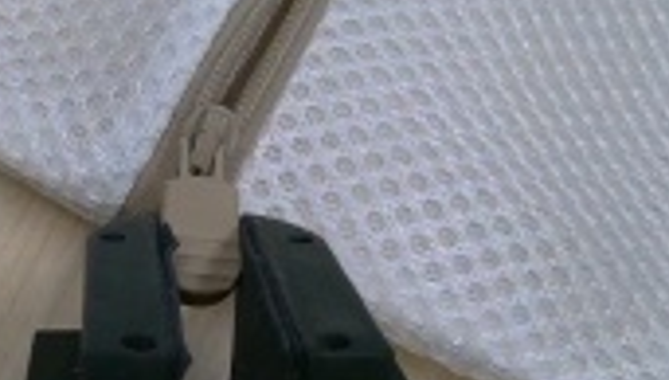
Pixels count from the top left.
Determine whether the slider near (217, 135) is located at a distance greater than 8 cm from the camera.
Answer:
yes
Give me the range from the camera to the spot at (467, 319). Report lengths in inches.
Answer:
5 in
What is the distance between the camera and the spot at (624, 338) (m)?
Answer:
0.14 m
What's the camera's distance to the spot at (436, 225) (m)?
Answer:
0.13 m
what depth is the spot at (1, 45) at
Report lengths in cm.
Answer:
13 cm
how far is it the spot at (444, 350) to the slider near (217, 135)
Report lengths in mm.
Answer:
44 mm
